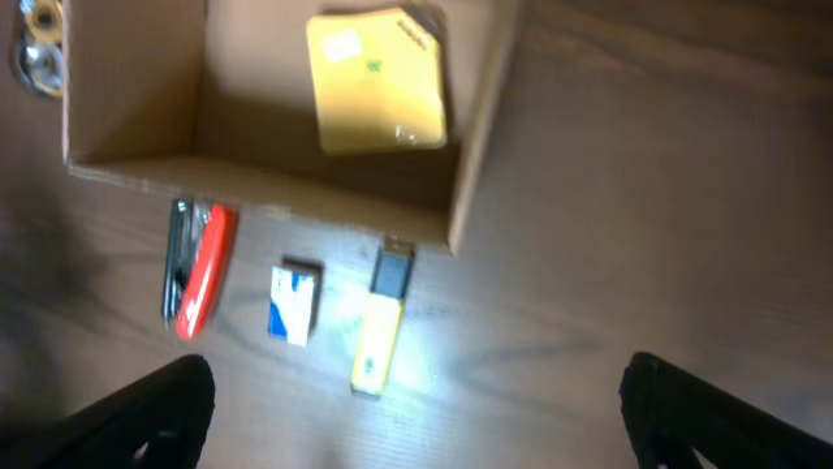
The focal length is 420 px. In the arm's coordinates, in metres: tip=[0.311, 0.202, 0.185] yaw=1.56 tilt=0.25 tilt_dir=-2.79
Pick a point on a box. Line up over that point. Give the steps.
Box: pixel (189, 99)
Where the gripper would land: (440, 226)
Gap right in the picture ≈ -0.165 m
Gap up in the picture ≈ 0.082 m
Picture right, in the arm's axes = (cos(yaw), sin(yaw)) = (cos(1.56), sin(1.56)) = (0.011, 1.000)
Picture up, in the arm's axes = (-sin(yaw), cos(yaw)) = (-1.000, 0.011)
Move = gap right * picture right + gap up * picture up = -0.165 * (0.011, 1.000) + 0.082 * (-1.000, 0.011) = (-0.084, -0.164) m
New position = tip + move = (0.311, 0.202) + (-0.084, -0.164) = (0.227, 0.038) m
Distance to move = sqrt((-0.084)^2 + (-0.164)^2) = 0.184 m
Lined up to begin with (within 0.02 m)? 0.184 >= 0.02, so no
